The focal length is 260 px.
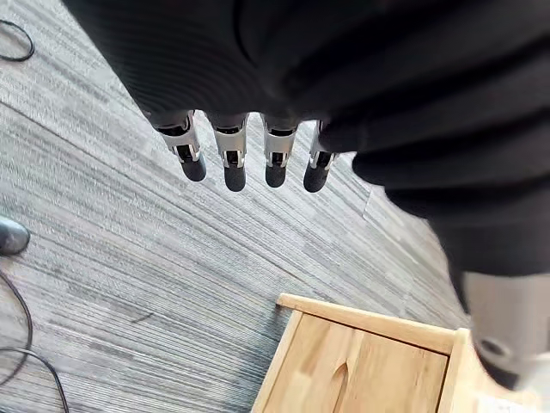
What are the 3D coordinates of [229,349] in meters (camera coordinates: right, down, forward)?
(-0.121, 0.310, 0.602)

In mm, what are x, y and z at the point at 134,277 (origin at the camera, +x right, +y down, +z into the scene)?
(-289, 123, 516)

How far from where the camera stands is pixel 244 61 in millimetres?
68

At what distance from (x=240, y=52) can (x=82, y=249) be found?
1.802 ft

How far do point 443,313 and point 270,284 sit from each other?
868 mm

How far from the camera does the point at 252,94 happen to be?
3.07 inches

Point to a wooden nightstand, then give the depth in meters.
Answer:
(369, 365), 0.442 meters

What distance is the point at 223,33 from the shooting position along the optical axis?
6.1cm

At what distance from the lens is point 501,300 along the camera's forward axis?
7.4 centimetres

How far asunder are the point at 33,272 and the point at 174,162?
0.308m

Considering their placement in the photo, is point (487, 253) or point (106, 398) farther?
point (106, 398)

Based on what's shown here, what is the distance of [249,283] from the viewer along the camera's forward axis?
0.639 meters

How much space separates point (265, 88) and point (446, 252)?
70 mm

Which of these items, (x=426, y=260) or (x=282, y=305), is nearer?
(x=282, y=305)

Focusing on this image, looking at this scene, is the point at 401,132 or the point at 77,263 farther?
the point at 77,263

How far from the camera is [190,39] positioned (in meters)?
0.066

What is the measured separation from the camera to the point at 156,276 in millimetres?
536

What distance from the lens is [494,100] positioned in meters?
0.050
